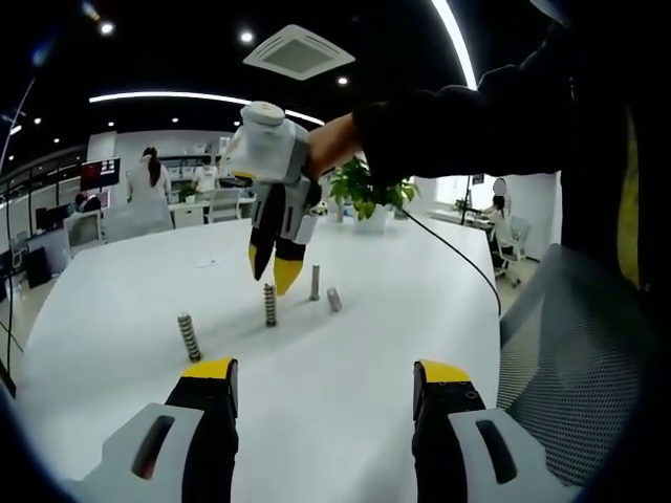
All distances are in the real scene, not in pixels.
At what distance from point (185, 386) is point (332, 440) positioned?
0.124 meters

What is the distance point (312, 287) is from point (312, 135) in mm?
225

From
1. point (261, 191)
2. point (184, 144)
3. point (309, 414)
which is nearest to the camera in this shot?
point (309, 414)

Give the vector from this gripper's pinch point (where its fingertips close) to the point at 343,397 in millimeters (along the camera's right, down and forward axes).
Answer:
(8, 66, 58)

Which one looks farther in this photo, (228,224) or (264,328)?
(228,224)

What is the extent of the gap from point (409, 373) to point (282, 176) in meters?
0.236

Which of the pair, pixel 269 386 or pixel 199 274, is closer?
pixel 269 386

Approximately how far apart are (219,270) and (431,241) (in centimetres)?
81.3

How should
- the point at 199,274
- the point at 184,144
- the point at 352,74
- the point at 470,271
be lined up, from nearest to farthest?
1. the point at 199,274
2. the point at 470,271
3. the point at 352,74
4. the point at 184,144

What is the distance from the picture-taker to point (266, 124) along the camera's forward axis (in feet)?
0.507

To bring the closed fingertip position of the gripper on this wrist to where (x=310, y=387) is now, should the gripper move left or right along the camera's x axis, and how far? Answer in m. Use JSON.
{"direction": "left", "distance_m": 0.022}

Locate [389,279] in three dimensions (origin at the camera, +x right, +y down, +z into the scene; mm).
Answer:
(123, 39, 452)

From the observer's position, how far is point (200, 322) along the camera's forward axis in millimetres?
261

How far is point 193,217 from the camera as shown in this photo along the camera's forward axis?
7.778 feet

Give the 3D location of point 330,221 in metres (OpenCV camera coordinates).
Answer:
(0.000, -0.209, 1.170)

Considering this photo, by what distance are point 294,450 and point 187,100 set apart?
5.459m

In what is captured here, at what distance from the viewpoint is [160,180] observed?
1.683 m

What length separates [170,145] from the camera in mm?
3669

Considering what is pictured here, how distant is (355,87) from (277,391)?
4.541 metres

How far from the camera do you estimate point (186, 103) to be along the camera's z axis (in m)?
3.076

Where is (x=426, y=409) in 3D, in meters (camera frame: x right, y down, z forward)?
(0.037, 0.057, 0.066)

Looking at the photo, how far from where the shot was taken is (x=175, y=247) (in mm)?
588

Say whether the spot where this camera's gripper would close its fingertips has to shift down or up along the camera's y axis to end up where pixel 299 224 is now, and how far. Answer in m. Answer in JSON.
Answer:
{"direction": "up", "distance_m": 0.095}

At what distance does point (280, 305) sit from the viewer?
1.084 ft

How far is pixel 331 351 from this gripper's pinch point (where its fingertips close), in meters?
0.130

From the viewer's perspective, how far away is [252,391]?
17.1 centimetres
